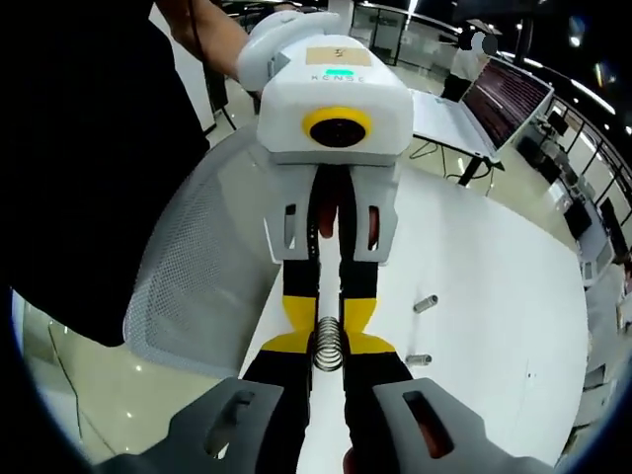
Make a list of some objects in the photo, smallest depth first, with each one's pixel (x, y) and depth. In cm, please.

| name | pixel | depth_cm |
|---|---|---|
| small metal cylinder | [414, 359] | 23.8 |
| small metal cylinder | [431, 301] | 25.5 |
| white desk | [444, 122] | 38.5 |

